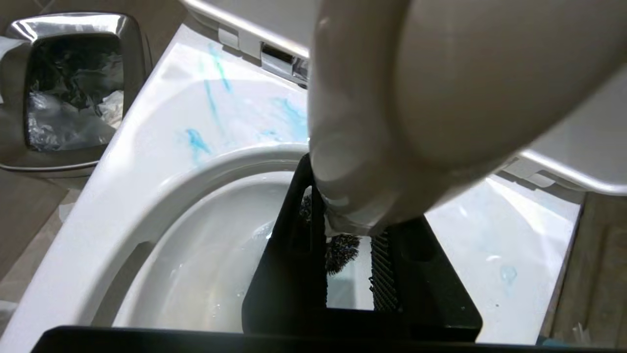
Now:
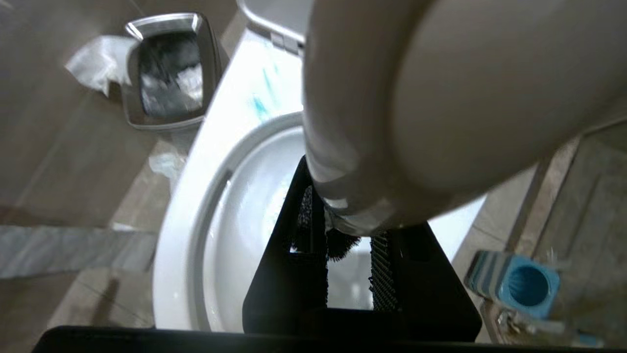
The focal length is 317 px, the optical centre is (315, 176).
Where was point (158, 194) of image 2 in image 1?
hidden
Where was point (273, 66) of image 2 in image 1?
[222, 82]
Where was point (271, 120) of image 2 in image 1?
[216, 161]
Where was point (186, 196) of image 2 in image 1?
[51, 299]
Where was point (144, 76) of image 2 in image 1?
[36, 95]
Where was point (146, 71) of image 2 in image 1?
[41, 89]
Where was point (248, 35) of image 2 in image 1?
[184, 33]
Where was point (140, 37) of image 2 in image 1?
[33, 39]
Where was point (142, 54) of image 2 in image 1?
[37, 65]
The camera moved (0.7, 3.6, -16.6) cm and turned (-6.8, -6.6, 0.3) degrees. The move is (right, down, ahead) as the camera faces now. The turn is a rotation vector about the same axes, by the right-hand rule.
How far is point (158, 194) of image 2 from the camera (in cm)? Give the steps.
In image 1: hidden, so can't triangulate
Depth by eye ≈ 86.6 cm
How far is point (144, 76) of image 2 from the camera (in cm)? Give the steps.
In image 1: (36, 95)
Lens distortion: small
Without the rotation = (36, 95) rotated by (6.8, 6.6, -0.3) degrees = (86, 64)
Parallax in x = 86 − 144 = -58 px
Pixels from centre = 86 − 315 = -229 px
Depth = (focal length × move right − pixels from centre × move ahead) ÷ parallax = (317 × 0.7 − (-229) × (-16.6)) ÷ (-58) = (221.9 − 3801.4) ÷ (-58) = -3579.5 ÷ (-58) = 61.7 cm
